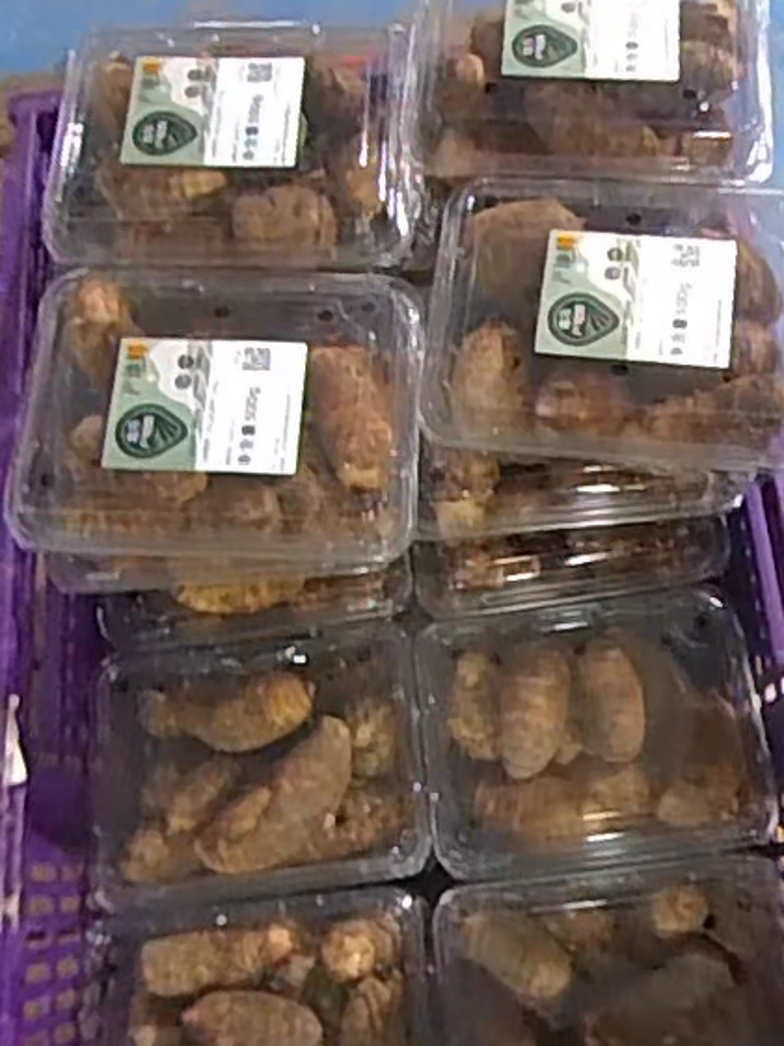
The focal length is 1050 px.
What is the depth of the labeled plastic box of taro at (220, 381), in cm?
47.4
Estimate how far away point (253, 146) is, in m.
0.467
